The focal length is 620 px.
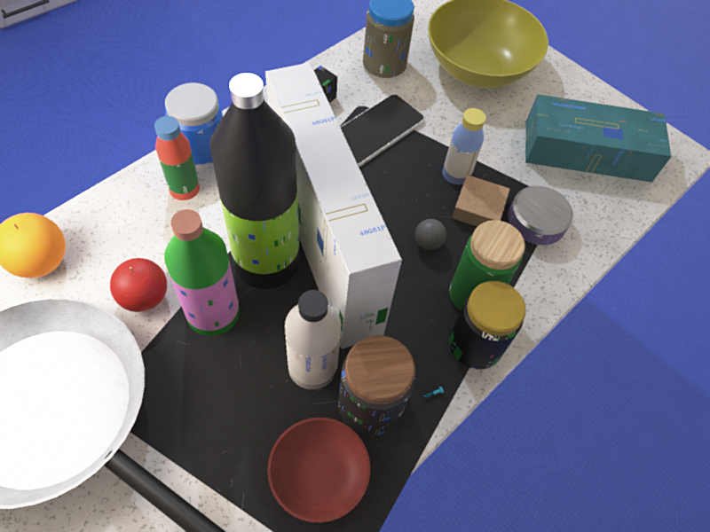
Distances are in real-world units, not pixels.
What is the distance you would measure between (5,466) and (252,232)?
1.216 feet

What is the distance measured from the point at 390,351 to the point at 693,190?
1547 mm

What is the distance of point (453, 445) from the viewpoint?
1389 millimetres

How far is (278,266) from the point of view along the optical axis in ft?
2.54

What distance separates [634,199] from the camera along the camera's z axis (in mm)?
932

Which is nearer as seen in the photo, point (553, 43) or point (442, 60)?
point (442, 60)

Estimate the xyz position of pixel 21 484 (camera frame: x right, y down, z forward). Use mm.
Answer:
(-360, 236, 669)

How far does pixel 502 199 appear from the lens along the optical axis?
882 millimetres

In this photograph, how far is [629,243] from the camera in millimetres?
889

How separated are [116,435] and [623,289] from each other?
53.30 inches

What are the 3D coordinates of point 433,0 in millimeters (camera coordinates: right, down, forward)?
(145, -492, 1147)

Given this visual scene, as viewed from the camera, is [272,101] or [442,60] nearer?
[272,101]

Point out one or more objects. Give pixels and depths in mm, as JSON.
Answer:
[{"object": "can", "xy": [540, 215], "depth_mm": 861}, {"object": "bottle", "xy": [176, 159], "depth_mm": 806}, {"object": "box", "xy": [335, 209], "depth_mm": 656}, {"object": "jar", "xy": [388, 36], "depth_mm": 955}]

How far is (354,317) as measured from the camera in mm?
710

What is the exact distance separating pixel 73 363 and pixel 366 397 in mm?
370

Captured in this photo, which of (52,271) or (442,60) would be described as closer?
(52,271)

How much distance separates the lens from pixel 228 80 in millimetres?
1936

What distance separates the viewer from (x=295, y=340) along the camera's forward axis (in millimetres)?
647
